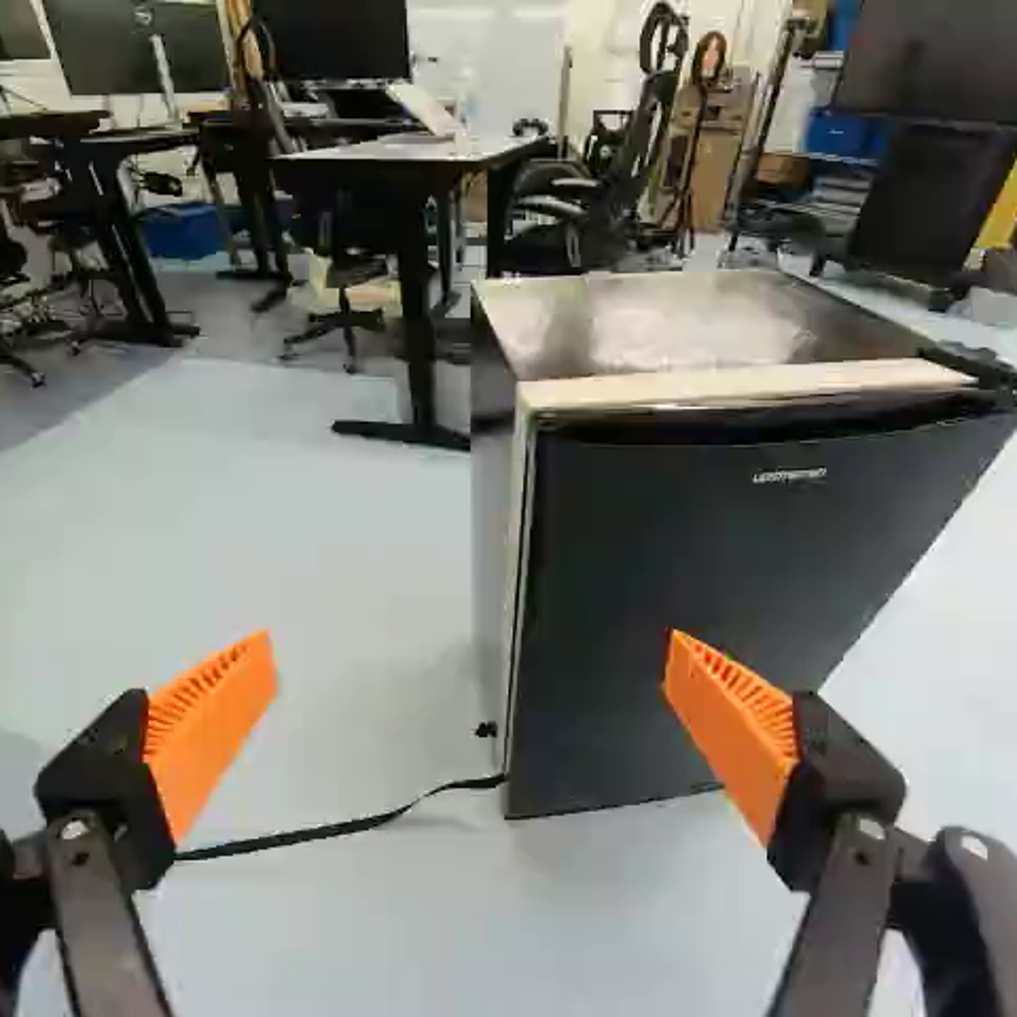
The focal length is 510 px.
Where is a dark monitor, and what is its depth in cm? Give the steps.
Pixel: (329, 41)
Endpoints: (270, 40), (407, 40)
Size in pixels = 407 - 270 = 137 px
Actual size ≈ 51.9 cm
Distance from the camera = focal length × actual size / size in pixels = 510 × 51.9 / 137 = 193.2 cm
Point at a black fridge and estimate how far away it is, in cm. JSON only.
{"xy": [723, 456], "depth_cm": 43.2}
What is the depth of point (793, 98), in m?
3.751
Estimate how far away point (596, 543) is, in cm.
47.9
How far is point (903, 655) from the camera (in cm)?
114.4
